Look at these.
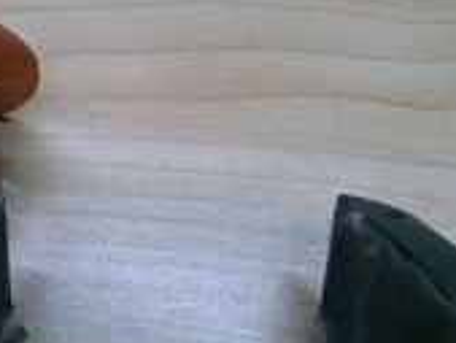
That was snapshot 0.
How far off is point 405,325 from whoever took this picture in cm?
~7.6 cm.
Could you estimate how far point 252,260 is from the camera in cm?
~11.5 cm.
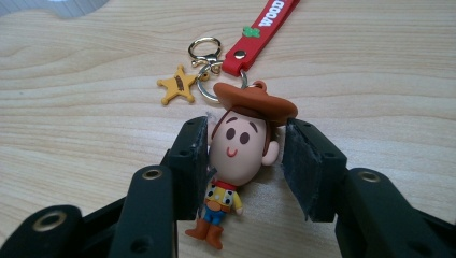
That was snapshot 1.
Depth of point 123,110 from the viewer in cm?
~14.7 cm.
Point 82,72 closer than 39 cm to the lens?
Yes.
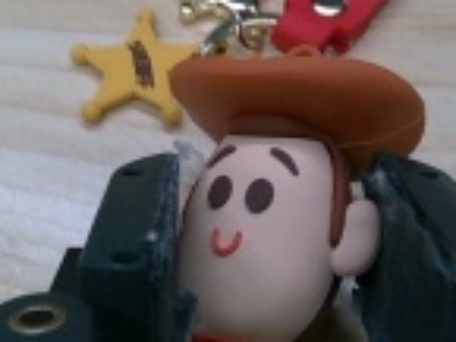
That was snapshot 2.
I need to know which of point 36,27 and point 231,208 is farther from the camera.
Point 36,27.
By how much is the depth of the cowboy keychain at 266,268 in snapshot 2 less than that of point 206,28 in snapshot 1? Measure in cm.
8.9 cm.
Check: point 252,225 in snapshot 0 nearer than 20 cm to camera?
Yes.
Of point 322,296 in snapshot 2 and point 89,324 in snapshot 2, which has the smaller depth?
Point 89,324 in snapshot 2.
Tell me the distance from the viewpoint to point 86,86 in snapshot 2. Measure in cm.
~14.6 cm.
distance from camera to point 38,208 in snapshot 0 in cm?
~11.4 cm.
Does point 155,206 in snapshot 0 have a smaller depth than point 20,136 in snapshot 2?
Yes.
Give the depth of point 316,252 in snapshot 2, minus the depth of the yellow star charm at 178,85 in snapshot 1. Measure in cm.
-5.7 cm.
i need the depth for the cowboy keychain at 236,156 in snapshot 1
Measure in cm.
~8.5 cm.
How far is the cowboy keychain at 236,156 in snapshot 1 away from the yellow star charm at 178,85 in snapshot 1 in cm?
~7.9 cm.
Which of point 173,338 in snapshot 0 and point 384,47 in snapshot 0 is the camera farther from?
Point 384,47 in snapshot 0.
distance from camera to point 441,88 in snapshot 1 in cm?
~12.7 cm.
